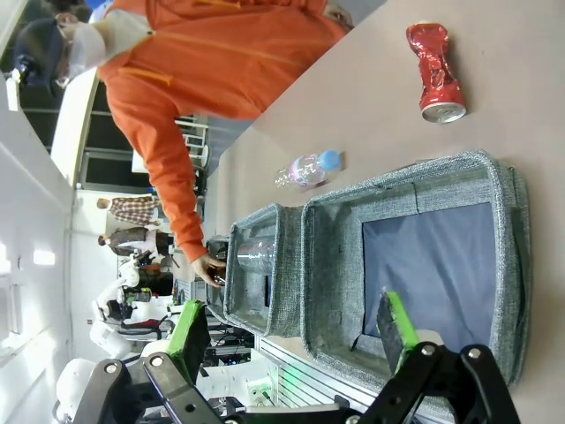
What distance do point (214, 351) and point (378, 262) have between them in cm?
221.1

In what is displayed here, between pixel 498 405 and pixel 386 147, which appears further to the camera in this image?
pixel 386 147

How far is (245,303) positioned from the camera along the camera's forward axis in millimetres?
730

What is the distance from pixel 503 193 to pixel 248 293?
62.6 cm

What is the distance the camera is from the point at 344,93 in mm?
516

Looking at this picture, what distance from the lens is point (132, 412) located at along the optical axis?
0.087m

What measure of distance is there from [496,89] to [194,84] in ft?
2.447

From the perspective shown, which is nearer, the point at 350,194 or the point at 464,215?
the point at 464,215

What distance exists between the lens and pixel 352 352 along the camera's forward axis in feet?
1.393

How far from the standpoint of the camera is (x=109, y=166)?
5065 mm

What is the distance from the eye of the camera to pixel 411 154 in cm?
38.2

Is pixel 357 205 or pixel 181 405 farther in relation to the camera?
pixel 357 205

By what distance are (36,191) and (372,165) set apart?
421.7cm

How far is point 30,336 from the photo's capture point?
2.570 meters

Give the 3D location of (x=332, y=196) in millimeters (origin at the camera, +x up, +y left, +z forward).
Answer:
(27, -62, 399)

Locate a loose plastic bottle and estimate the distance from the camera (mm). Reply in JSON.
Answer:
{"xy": [309, 169], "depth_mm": 528}

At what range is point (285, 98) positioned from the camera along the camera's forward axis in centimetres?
73.2

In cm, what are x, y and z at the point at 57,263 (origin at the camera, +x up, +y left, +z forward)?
(-67.3, 335.4, 391.0)
